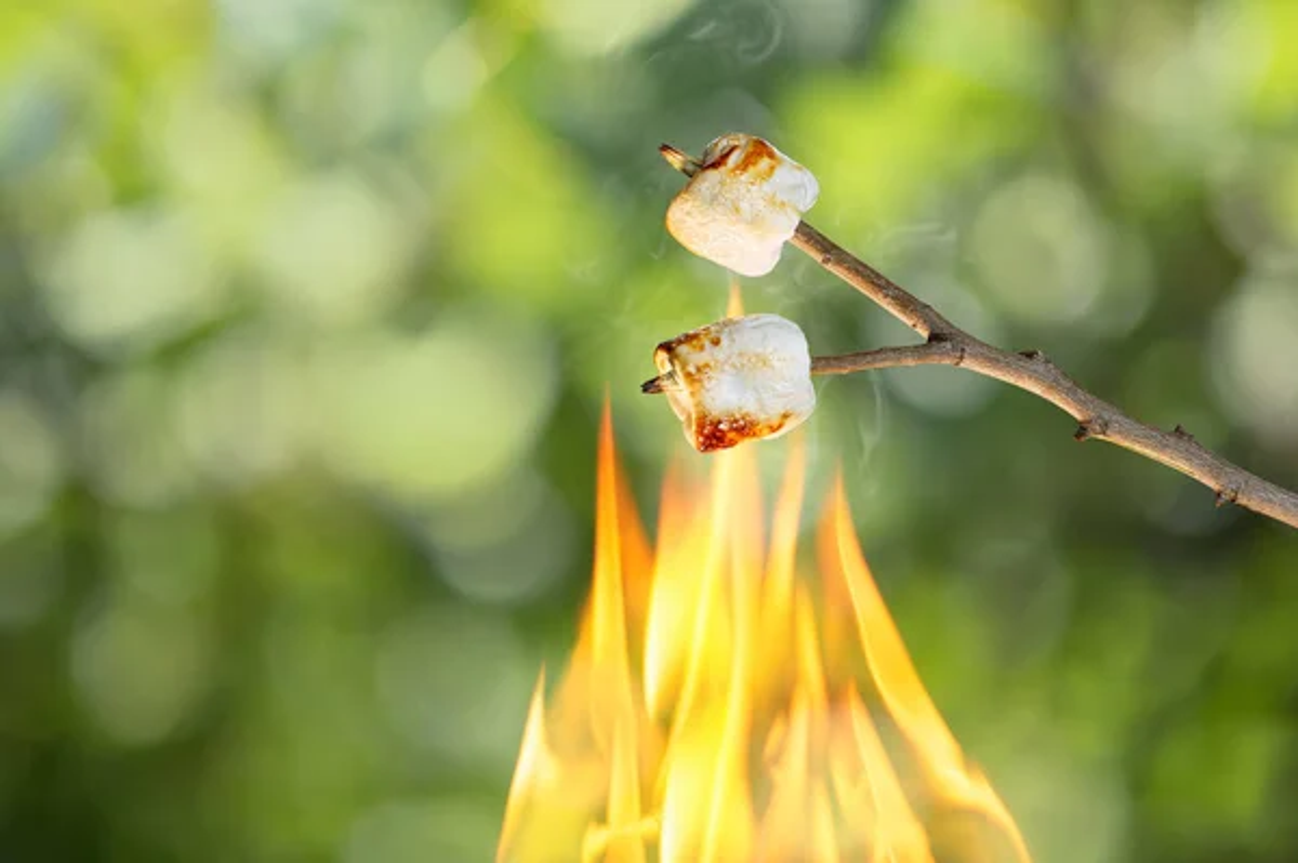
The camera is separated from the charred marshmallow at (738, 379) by 17.0 in.
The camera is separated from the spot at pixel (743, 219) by 17.6 in.
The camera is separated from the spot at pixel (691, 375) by 16.9 in.
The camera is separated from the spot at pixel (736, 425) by 17.0 in.
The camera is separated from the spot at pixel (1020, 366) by 18.3 in.
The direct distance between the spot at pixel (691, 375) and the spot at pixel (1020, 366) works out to 3.2 in.
